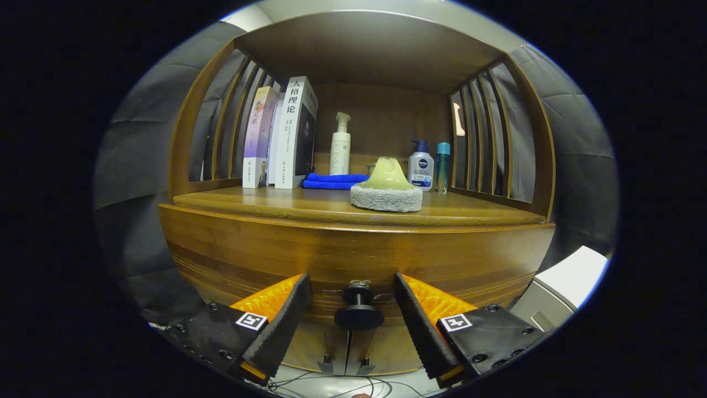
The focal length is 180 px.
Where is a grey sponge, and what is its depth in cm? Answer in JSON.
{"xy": [401, 200], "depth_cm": 16.2}
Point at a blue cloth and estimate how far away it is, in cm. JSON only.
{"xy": [347, 177], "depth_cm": 34.2}
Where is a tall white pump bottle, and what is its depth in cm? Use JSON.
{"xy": [342, 137], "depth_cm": 37.4}
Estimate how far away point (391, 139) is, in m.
0.47
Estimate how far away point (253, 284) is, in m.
0.15
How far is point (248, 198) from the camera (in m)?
0.18
